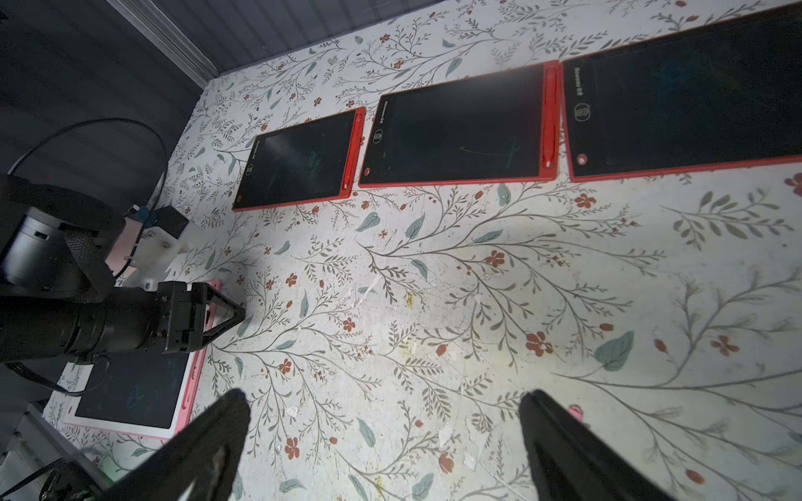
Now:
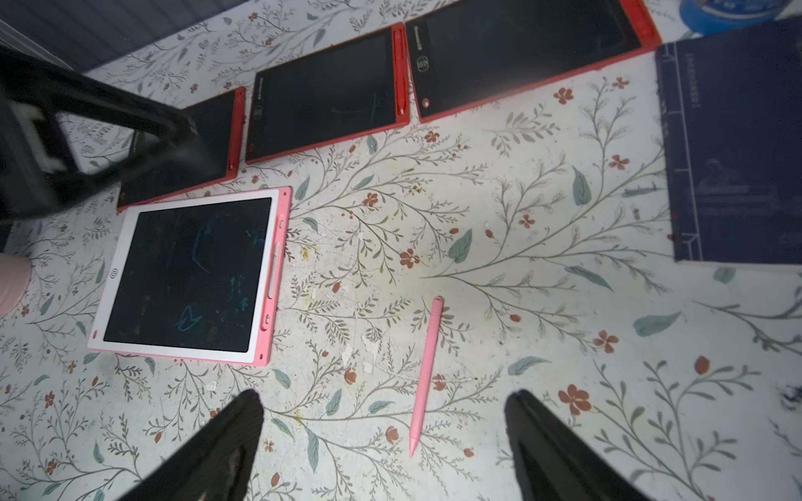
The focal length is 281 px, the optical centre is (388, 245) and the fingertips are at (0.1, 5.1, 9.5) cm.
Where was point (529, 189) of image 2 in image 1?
[732, 302]
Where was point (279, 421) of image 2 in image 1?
[357, 480]
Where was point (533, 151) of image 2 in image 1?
[743, 251]
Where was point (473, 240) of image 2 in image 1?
[634, 348]
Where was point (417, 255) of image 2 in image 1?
[551, 343]
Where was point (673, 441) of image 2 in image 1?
out of view
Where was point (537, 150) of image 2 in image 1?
[750, 252]
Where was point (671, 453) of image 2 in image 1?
out of view
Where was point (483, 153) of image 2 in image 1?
[659, 236]
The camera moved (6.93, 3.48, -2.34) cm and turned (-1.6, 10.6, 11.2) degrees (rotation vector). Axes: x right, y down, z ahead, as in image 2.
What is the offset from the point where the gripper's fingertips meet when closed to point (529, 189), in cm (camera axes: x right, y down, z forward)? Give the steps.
Match in image 1: (732, 302)
Lens distortion: small
With the camera's turn undone = (732, 302) rotated by (1.6, -10.6, -11.2) degrees = (628, 233)
Shift in x = 628 − 529 = 99 px
Pixels from centre = 628 − 388 = 240 px
Depth = (focal length × move right − pixels from centre × move ahead) ÷ shift = (281 × 6.93 − 240 × (-2.34)) ÷ 99 = (1947.33 − (-561.6)) ÷ 99 = 2508.93 ÷ 99 = 25.3 cm
Right of the camera ≈ 12.7 cm
Down from the camera ≈ -4.7 cm
Offset = (right, down, depth) − fingertips = (12.7, -4.7, 25.3) − (0.1, 5.1, 9.5) = (12.6, -9.8, 15.8) cm
If I closed now, would that point be between the fingertips? no
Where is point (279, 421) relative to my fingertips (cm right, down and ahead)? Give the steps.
Match in image 1: (357, 480)
Lens distortion: small
With the camera's turn undone = (357, 480) rotated by (1.6, -10.6, -11.2) degrees = (351, 479)
Shift in x = 351 − 279 = 72 px
Pixels from centre = 351 − 388 = -37 px
Depth = (focal length × move right − pixels from centre × move ahead) ÷ shift = (281 × 6.93 − (-37) × (-2.34)) ÷ 72 = (1947.33 − 86.58) ÷ 72 = 1860.75 ÷ 72 = 25.8 cm
Right of the camera ≈ -10.0 cm
Down from the camera ≈ 15.1 cm
Offset = (right, down, depth) − fingertips = (-10.0, 15.1, 25.8) − (0.1, 5.1, 9.5) = (-10.1, 10.0, 16.3) cm
If I closed now, would that point be between the fingertips? no
